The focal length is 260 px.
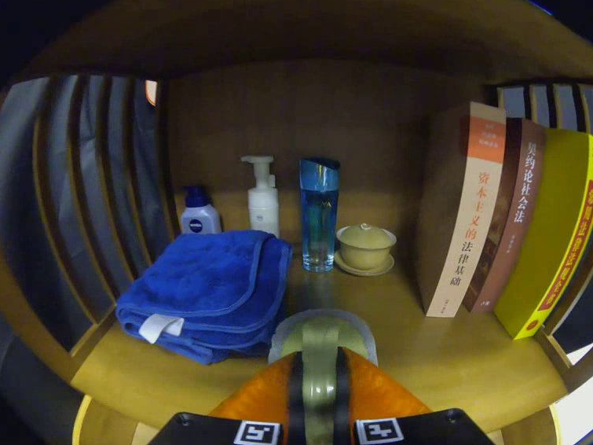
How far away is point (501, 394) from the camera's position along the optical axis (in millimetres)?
128

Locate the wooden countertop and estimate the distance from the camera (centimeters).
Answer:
[434,361], 19.6 centimeters

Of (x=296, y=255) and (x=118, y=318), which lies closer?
(x=118, y=318)

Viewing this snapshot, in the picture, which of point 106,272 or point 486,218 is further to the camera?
point 106,272

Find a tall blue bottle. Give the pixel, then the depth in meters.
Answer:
[319, 212], 0.353 meters

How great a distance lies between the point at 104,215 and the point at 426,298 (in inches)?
16.94

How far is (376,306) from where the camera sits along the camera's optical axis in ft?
0.97

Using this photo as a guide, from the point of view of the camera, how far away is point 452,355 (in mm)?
198

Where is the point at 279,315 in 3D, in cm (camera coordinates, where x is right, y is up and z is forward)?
(-1.9, -10.6, 24.2)

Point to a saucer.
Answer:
(376, 271)

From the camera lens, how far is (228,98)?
1.187 ft

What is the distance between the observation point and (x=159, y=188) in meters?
0.40

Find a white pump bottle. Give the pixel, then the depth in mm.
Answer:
(261,194), 376 mm

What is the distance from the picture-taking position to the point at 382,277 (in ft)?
1.19

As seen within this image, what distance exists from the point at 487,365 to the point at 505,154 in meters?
0.26

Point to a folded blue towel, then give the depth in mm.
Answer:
(210, 290), 235 mm

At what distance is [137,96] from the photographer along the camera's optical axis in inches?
11.32

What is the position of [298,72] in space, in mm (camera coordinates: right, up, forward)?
(-3, 270, 337)

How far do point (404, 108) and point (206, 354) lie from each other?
44.9 cm

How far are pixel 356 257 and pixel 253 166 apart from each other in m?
0.23

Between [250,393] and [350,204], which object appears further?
[350,204]

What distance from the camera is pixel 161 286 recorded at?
0.794 feet

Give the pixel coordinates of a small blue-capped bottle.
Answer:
(199,212)
